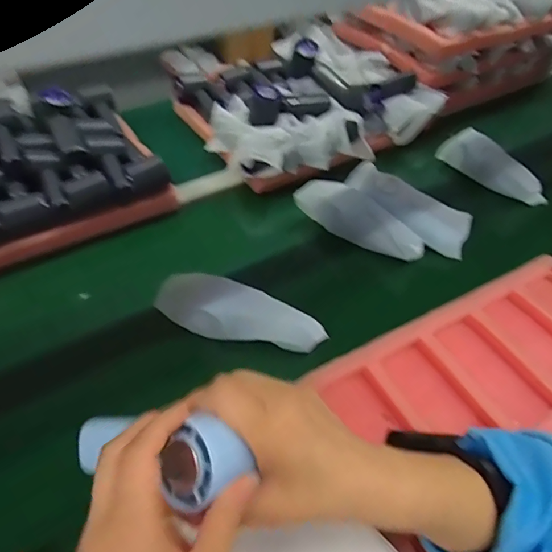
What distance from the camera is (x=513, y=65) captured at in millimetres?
971

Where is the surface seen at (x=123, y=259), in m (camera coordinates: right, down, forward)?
(-0.269, -0.030, 0.771)

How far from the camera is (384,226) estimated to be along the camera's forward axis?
639 mm

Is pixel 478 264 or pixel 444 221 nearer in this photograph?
pixel 444 221

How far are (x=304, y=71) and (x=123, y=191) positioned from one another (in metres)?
0.458

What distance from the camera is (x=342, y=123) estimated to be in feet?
2.402

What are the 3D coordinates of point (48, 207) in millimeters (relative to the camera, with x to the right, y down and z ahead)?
(-318, -96, 607)

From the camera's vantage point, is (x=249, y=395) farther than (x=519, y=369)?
No

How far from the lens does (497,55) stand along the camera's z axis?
925 millimetres

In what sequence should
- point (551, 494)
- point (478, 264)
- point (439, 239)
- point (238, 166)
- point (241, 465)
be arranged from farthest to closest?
point (478, 264) > point (238, 166) > point (439, 239) > point (551, 494) > point (241, 465)

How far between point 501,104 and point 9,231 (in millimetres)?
1025

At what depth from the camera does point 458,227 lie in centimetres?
67.0

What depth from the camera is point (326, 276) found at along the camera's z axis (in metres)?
0.739

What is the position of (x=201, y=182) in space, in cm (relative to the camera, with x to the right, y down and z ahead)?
(-13.0, -16.2, 75.4)

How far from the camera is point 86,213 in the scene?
25.00 inches

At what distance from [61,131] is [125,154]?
4.10 inches

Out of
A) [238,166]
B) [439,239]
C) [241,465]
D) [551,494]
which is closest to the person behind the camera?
[241,465]

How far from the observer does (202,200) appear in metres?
0.771

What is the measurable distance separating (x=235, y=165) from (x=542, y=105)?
2.461ft

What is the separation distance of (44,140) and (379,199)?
0.528 meters

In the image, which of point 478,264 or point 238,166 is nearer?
point 238,166

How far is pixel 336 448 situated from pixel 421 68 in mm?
863

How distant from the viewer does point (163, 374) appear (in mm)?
566
